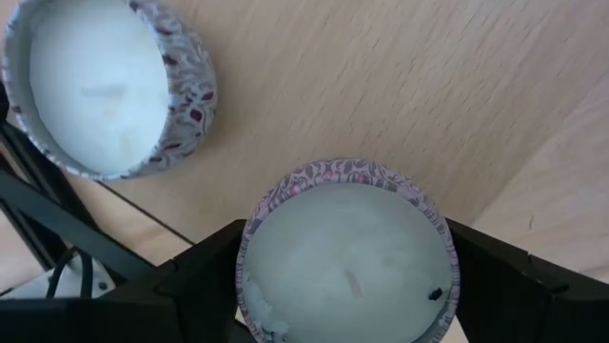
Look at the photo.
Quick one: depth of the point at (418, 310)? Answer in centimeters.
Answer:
8.8
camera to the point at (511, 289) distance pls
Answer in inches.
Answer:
2.6
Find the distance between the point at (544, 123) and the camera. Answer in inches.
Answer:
7.1
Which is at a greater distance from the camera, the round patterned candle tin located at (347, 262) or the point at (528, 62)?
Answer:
point at (528, 62)
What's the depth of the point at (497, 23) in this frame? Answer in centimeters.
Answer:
16.3
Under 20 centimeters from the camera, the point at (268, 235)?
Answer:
yes
